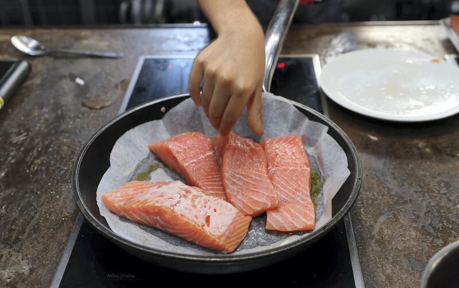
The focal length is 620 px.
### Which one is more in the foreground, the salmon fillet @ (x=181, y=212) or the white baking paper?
salmon fillet

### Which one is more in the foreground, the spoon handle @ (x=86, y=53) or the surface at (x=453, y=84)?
surface at (x=453, y=84)

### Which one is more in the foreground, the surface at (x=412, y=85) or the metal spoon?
surface at (x=412, y=85)

